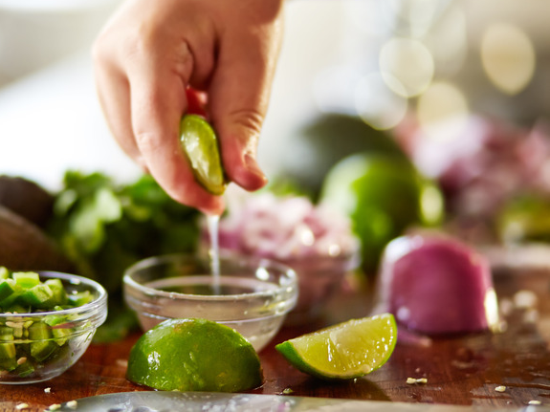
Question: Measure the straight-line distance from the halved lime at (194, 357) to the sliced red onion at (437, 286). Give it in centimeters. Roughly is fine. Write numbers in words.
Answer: seventeen centimetres

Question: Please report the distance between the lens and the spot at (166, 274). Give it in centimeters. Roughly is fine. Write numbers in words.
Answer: fifty-seven centimetres

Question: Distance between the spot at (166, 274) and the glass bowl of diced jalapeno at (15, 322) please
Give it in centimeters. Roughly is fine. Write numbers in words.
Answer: twelve centimetres

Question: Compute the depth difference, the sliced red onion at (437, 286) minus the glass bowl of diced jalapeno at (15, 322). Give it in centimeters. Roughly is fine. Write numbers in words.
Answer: eleven centimetres

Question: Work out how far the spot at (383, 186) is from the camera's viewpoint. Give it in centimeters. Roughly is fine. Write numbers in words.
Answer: seventy-two centimetres

